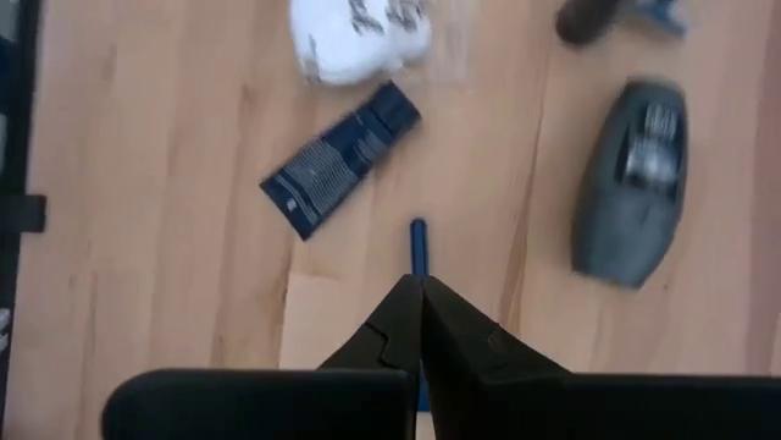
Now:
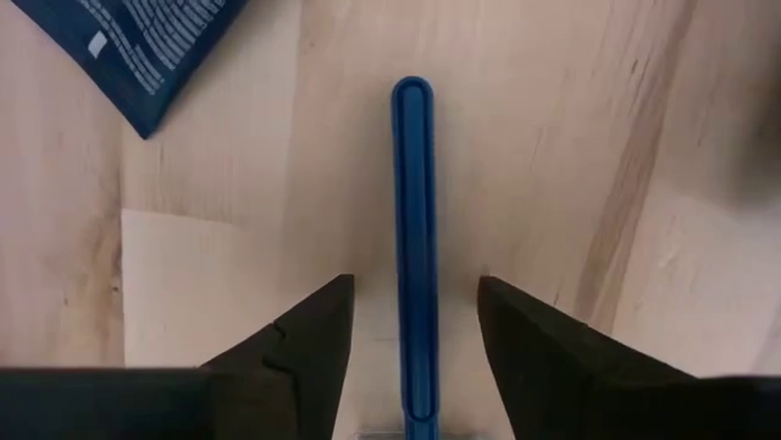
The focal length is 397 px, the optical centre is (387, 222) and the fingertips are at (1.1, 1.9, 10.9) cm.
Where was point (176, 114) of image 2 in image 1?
[318, 231]
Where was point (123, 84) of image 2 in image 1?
[299, 220]
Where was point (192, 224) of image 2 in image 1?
[320, 280]
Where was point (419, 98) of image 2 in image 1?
[420, 226]
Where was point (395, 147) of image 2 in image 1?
[411, 246]
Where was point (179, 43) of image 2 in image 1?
[325, 204]
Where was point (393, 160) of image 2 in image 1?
[410, 253]
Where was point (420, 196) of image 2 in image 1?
[422, 267]
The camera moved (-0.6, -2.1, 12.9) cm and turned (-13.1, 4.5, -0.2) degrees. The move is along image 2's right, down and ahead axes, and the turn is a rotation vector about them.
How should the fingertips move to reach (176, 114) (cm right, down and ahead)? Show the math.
Same point in image 1: (318, 231)
Lens distortion: small
With the camera's turn undone = (318, 231) rotated by (13.1, -4.5, 0.2) degrees = (283, 138)
Parallax in x = 283 - 176 = 107 px
Pixels from centre = 283 - 387 = -104 px
Depth = (focal length * move right - pixels from centre * move ahead) / parallax = (397 * (-0.6) - (-104) * 12.9) / 107 = (-238.2 - (-1341.6)) / 107 = 1103.4 / 107 = 10.3 cm
Right of the camera = (x - centre x) * depth / focal length = (176 - 387) * 10.3 / 397 = -5.5 cm
Down from the camera = (y - centre y) * depth / focal length = (114 - 222) * 10.3 / 397 = -2.8 cm
From the fingertips = (right, down, depth) - fingertips = (-5.5, -2.8, 10.3) - (1.1, 1.9, 10.9) = (-6.6, -4.7, -0.6) cm
Between the fingers? no
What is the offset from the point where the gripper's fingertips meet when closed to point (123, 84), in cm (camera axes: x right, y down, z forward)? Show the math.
Same point in image 1: (299, 220)
Lens distortion: small
With the camera's turn undone = (299, 220) rotated by (13.1, -4.5, 0.2) degrees = (263, 126)
Parallax in x = 263 - 123 = 140 px
Pixels from centre = 263 - 387 = -124 px
Depth = (focal length * move right - pixels from centre * move ahead) / parallax = (397 * (-0.6) - (-124) * 12.9) / 140 = (-238.2 - (-1599.6)) / 140 = 1361.4 / 140 = 9.7 cm
Right of the camera = (x - centre x) * depth / focal length = (123 - 387) * 9.7 / 397 = -6.5 cm
Down from the camera = (y - centre y) * depth / focal length = (84 - 222) * 9.7 / 397 = -3.4 cm
From the fingertips = (right, down, depth) - fingertips = (-6.5, -3.4, 9.7) - (1.1, 1.9, 10.9) = (-7.6, -5.3, -1.2) cm
Between the fingers? no
